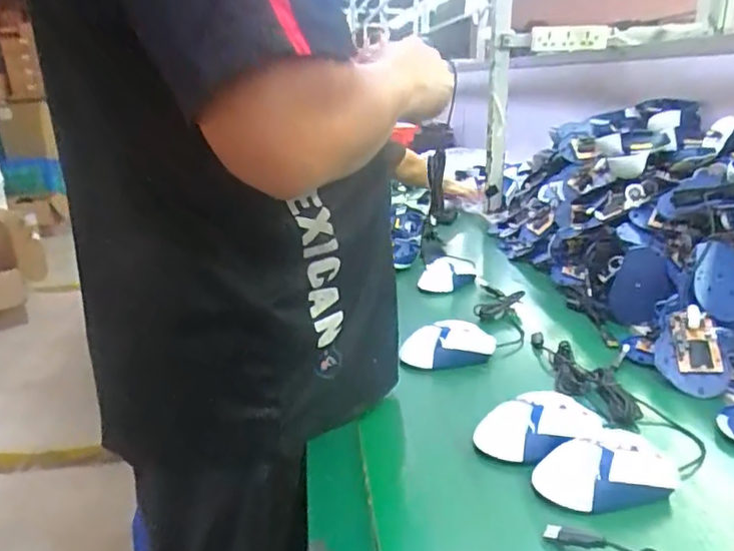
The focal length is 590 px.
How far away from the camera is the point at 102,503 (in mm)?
1937

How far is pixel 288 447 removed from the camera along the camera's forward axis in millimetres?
585

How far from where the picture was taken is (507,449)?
1.860ft

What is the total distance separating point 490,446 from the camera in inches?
22.68

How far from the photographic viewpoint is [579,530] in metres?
0.466

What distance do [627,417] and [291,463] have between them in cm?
36.6

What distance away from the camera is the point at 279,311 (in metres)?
0.559

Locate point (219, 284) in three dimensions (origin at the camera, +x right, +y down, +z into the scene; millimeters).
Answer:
(-136, 8, 540)

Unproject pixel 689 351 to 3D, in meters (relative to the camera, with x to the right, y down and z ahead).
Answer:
(0.396, 0.093, 0.720)

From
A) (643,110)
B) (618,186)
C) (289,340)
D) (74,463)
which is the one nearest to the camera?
(289,340)

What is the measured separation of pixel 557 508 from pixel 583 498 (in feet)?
0.077

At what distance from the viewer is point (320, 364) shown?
593 mm

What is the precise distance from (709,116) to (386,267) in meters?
0.962

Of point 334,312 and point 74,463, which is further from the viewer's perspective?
point 74,463

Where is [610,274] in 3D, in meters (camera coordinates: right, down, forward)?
(0.391, -0.001, 0.943)

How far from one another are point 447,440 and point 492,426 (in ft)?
0.183

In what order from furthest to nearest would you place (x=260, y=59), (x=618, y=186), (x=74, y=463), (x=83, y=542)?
(x=74, y=463)
(x=83, y=542)
(x=618, y=186)
(x=260, y=59)

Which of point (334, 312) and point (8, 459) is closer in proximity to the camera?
point (334, 312)

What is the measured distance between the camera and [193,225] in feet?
1.721

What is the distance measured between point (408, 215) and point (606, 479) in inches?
44.74

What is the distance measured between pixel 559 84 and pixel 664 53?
108.9 centimetres

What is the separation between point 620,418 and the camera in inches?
25.39

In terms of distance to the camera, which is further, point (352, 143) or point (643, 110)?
point (643, 110)
